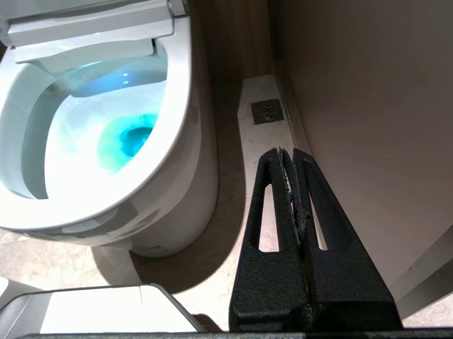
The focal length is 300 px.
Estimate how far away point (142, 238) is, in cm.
63.1
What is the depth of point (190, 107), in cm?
51.2
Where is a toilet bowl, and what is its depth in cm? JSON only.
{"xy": [89, 172], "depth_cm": 64.3}
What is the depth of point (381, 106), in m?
0.298
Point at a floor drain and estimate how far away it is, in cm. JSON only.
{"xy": [267, 113], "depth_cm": 103.4}
